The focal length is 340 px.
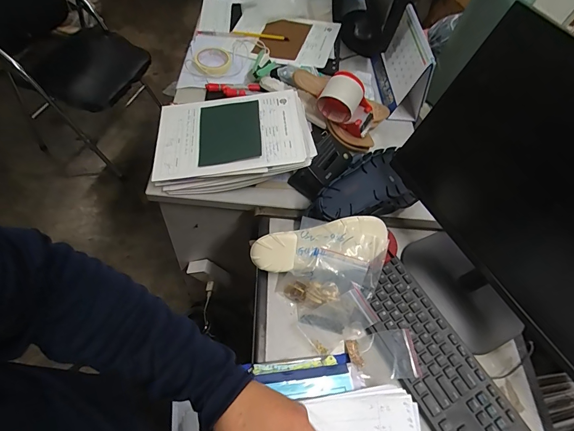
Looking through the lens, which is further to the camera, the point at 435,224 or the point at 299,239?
the point at 435,224

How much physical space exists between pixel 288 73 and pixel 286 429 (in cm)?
77.6

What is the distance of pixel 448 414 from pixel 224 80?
0.835 metres

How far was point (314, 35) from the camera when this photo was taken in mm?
966

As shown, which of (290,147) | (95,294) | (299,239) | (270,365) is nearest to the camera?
(95,294)

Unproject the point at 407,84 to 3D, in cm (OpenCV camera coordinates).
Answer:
(27.7, -30.4, 80.3)

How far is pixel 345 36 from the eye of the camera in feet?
3.246

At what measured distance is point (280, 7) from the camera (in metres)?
1.005

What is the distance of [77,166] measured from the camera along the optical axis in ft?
4.652

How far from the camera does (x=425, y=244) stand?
2.247ft

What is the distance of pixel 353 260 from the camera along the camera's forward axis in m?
0.557

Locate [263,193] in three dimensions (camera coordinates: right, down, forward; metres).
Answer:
(-0.050, -0.046, 0.698)

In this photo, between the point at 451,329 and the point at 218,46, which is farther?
the point at 218,46

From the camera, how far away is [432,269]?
26.18 inches

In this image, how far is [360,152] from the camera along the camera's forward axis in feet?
2.540

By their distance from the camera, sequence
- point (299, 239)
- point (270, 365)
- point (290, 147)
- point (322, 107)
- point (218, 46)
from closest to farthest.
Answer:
point (270, 365)
point (299, 239)
point (290, 147)
point (322, 107)
point (218, 46)

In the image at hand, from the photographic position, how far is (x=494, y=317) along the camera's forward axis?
24.77 inches

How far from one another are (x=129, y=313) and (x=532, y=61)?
0.560m

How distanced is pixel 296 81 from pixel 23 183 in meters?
1.268

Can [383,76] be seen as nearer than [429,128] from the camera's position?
No

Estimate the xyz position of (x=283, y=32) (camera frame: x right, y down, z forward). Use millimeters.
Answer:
(-13, -521, 955)

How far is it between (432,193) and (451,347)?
263 mm

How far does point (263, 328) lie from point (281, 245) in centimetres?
14.2
